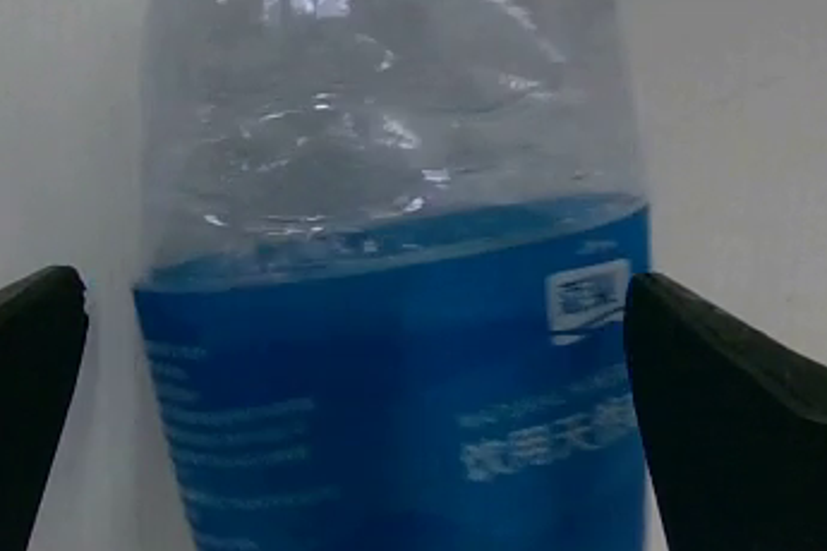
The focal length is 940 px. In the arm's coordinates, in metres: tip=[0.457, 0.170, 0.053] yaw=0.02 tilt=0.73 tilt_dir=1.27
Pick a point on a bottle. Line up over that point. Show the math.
Bottle: at (389, 322)
Spot straight below the gripper: (348, 291)
Gap right in the picture ~ 0.004 m
Gap up in the picture ~ -0.002 m
Picture right, in the arm's axes = (cos(yaw), sin(yaw)) = (cos(0.02), sin(0.02)) = (1.000, 0.020)
Picture up, in the arm's axes = (-sin(yaw), cos(yaw)) = (-0.020, 1.000)
Move = gap right * picture right + gap up * picture up = 0.004 * (1.000, 0.020) + (-0.002) * (-0.020, 1.000) = (0.004, -0.002) m
Goal = tip + move = (0.457, 0.170) + (0.004, -0.002) = (0.461, 0.168) m
Distance to move = sqrt(0.004**2 + (-0.002)**2) = 0.004 m
Lined up already (within 0.02 m)? 0.004 < 0.02, so yes
